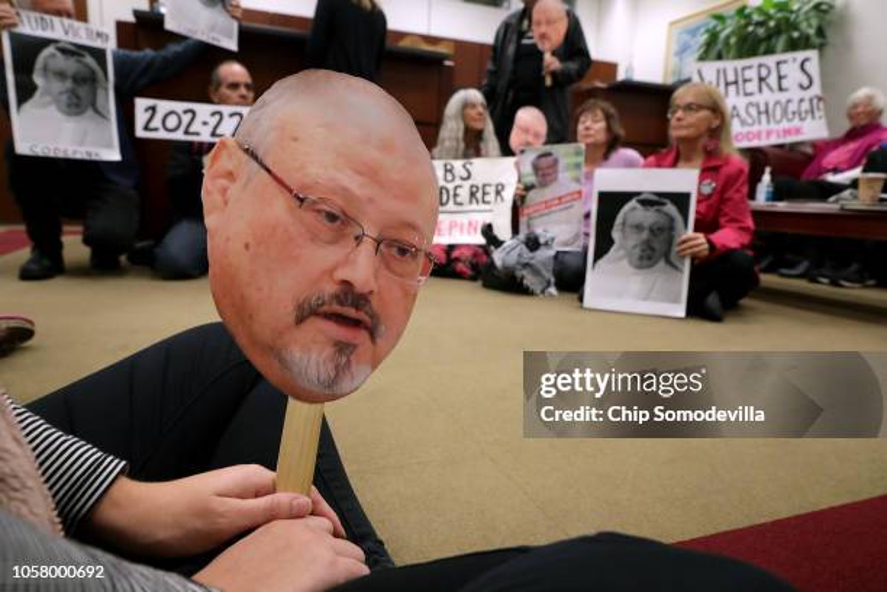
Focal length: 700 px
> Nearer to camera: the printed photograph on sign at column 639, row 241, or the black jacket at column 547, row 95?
the printed photograph on sign
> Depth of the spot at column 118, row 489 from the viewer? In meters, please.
0.86 m
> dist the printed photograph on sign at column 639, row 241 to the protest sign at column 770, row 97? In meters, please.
1.22 m
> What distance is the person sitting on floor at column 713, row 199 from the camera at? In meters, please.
2.35 m
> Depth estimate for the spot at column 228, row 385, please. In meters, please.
0.97 m
